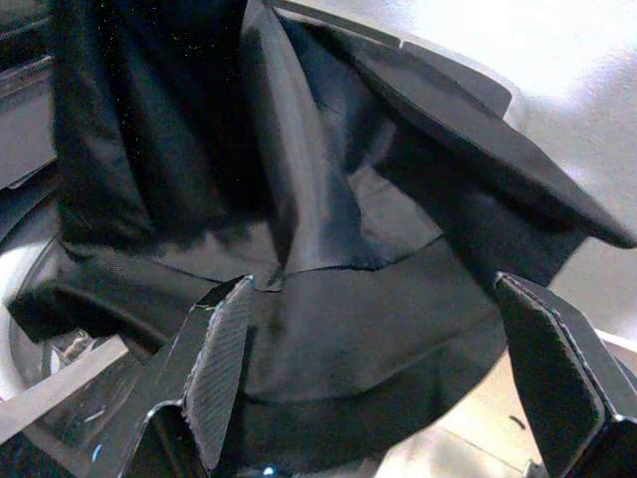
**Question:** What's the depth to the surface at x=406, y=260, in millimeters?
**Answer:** 179

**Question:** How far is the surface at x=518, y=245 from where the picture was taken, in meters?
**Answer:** 0.178

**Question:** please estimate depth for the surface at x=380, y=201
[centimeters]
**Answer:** 19.7

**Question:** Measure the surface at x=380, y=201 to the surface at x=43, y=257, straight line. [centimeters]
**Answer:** 36.3

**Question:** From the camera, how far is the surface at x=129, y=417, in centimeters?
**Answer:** 6.4

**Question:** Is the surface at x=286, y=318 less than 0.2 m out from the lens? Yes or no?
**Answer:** yes

